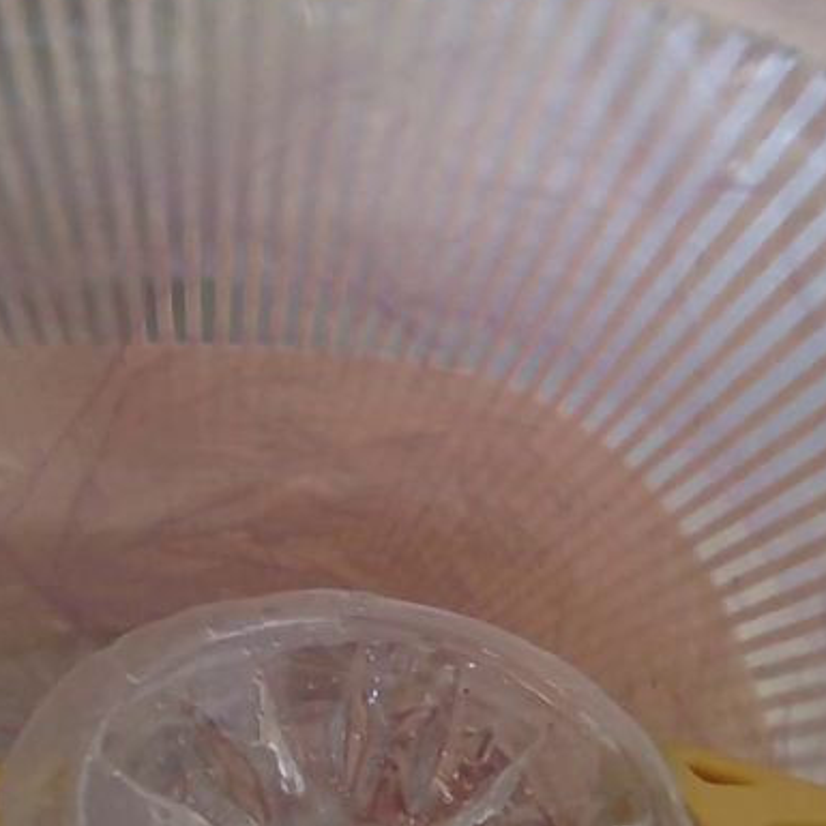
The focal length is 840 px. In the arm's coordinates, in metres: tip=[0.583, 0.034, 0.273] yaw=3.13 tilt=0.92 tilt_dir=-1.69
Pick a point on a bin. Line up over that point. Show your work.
Bin: at (290, 228)
Spot straight below the gripper: (331, 782)
Gap right in the image ≈ -0.007 m
Gap up in the image ≈ 0.084 m
Image right, in the arm's axes = (cos(yaw), sin(yaw)) = (cos(3.13), sin(3.13)) = (-1.000, 0.012)
Image up, in the arm's axes = (-sin(yaw), cos(yaw)) = (-0.012, -1.000)
Move = gap right × image right + gap up × image up = -0.007 × (-1.000, 0.012) + 0.084 × (-0.012, -1.000) = (0.006, -0.084) m
Target = tip + move = (0.583, 0.034) + (0.006, -0.084) = (0.589, -0.050) m
Distance to move = √(0.006² + (-0.084)²) = 0.084 m
Lined up before the move (within 0.02 m)? 0.084 ≥ 0.02, so no
